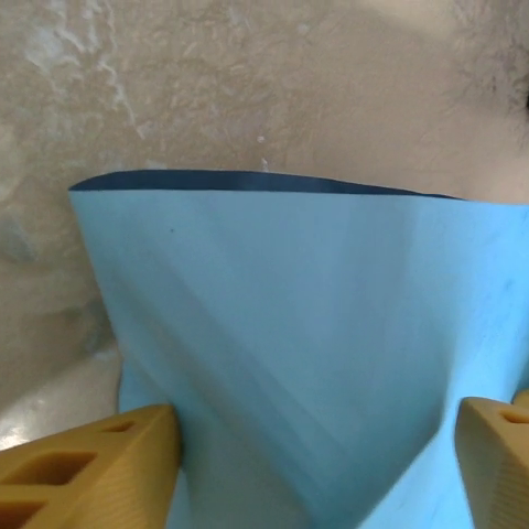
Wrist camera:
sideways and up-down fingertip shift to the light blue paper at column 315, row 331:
right: 0.0cm / up: 2.4cm
